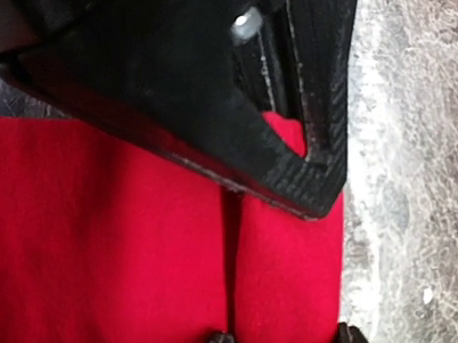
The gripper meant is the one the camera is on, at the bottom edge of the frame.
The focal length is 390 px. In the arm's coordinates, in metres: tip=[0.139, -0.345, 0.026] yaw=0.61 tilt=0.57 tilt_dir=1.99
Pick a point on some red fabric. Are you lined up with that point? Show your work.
Red fabric: at (104, 274)
Where the gripper would land: (283, 340)
Gap right in the image ≈ -0.047 m
Gap up in the image ≈ 0.016 m
Image right, in the arm's axes = (cos(yaw), sin(yaw)) = (cos(0.61), sin(0.61)) = (0.820, 0.573)
Image up, in the arm's axes = (-sin(yaw), cos(yaw)) = (-0.573, 0.820)
Move = gap right · image right + gap up · image up = -0.047 · (0.820, 0.573) + 0.016 · (-0.573, 0.820) = (-0.048, -0.014) m
Target = tip + move = (0.139, -0.345) + (-0.048, -0.014) = (0.091, -0.359) m
Distance to move = √((-0.048)² + (-0.014)²) = 0.050 m
Lined up (within 0.02 m)? 0.050 ≥ 0.02, so no
